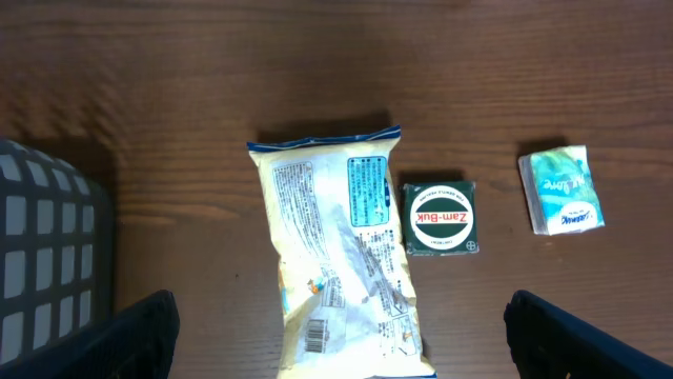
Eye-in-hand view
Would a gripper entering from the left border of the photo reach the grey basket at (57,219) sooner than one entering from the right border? yes
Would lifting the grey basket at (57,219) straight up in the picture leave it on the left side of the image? yes
